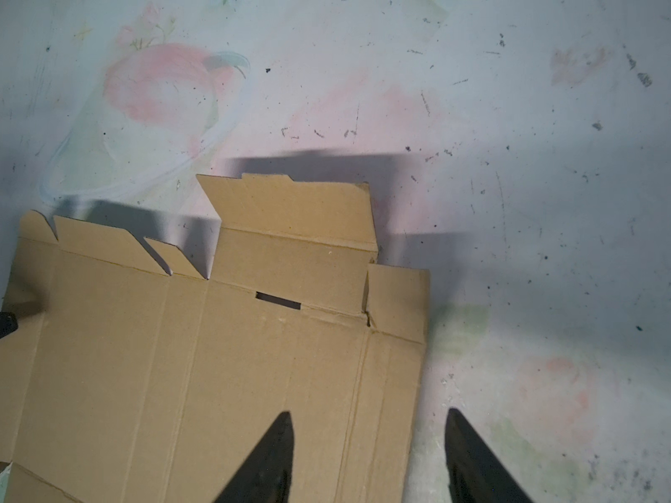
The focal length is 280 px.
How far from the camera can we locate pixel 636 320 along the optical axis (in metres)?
0.130

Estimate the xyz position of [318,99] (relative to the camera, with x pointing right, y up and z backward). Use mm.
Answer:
(-11, 109, -225)

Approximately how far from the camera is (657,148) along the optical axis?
0.450ft

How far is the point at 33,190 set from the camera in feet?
1.156

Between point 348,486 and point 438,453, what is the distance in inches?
2.38

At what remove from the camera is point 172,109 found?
0.286 m

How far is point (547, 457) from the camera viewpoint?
0.448 feet

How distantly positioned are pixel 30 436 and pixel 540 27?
516 millimetres

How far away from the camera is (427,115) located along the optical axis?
189 mm

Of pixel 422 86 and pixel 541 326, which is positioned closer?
pixel 541 326

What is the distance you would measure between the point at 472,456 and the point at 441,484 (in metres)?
0.121

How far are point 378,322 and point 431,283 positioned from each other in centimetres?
4.1

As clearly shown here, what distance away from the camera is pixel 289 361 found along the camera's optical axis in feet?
0.651

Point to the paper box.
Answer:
(200,357)

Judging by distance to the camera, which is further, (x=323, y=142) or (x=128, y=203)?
(x=128, y=203)

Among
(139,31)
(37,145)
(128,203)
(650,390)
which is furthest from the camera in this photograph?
(37,145)

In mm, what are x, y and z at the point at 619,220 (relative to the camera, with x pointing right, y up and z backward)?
(155, 16, -139)

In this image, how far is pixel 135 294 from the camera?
0.865 ft
